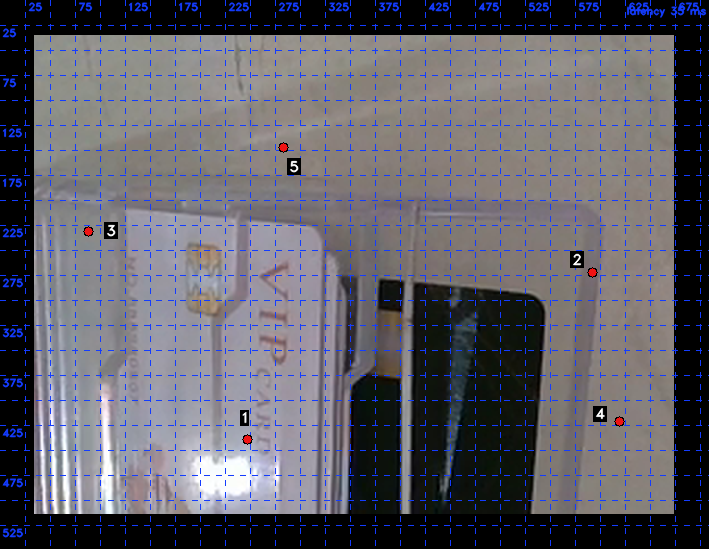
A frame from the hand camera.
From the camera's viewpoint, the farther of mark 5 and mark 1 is mark 5.
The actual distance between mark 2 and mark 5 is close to 74 mm.
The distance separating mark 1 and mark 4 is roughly 109 mm.
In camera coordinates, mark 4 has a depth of 201 mm.
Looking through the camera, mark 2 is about 194 mm away.
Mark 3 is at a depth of 166 mm.
